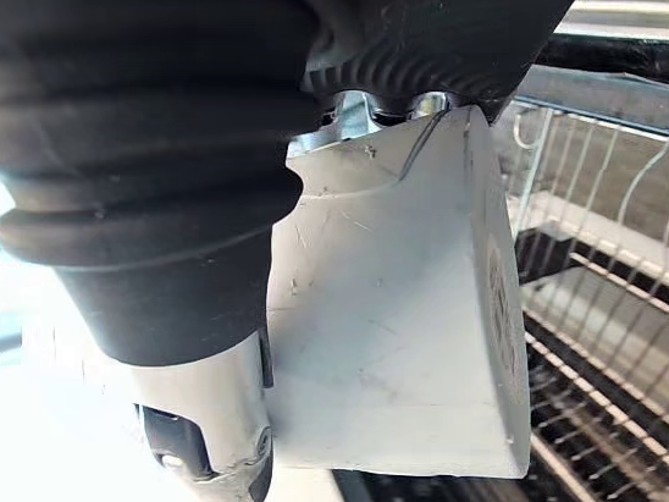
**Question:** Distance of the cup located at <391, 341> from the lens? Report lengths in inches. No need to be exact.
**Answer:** The estimated depth of the cup located at <391, 341> from the camera is 3 inches.

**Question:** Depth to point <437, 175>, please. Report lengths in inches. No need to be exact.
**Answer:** Measured from the camera, point <437, 175> is 3 inches away.

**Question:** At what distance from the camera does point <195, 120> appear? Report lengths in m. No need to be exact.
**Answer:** In this image, the depth of point <195, 120> is roughly 0.05 metres.

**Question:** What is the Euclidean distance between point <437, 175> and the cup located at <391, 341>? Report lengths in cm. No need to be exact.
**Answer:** Between point <437, 175> and the cup located at <391, 341>, the distance is 4 centimetres.

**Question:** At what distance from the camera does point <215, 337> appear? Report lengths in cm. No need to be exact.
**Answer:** The distance from the camera to point <215, 337> is 6 centimetres.

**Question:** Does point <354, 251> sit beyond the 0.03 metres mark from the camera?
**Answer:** yes

